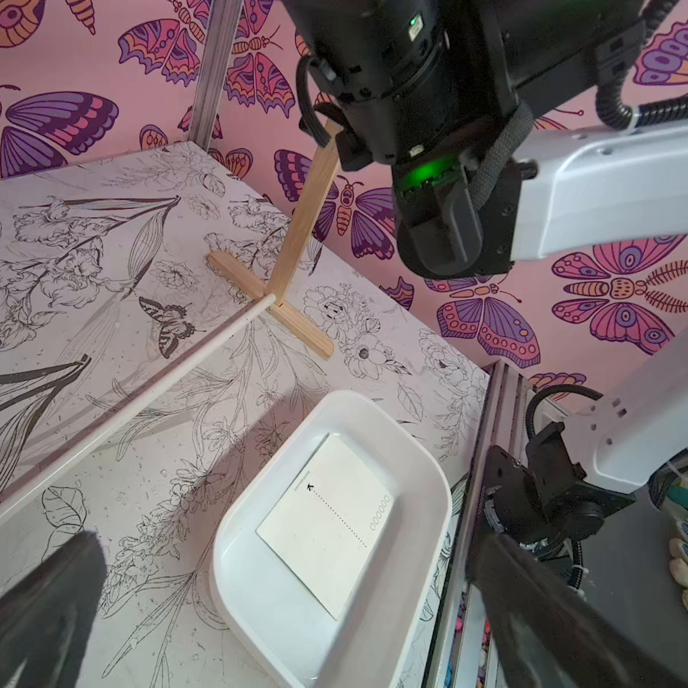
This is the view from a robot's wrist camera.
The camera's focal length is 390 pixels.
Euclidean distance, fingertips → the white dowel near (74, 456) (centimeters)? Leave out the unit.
30.2
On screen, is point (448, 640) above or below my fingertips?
below
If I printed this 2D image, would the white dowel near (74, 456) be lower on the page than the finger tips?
no
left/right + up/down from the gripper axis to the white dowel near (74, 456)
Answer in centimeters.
18.7 to the left; 14.5 down
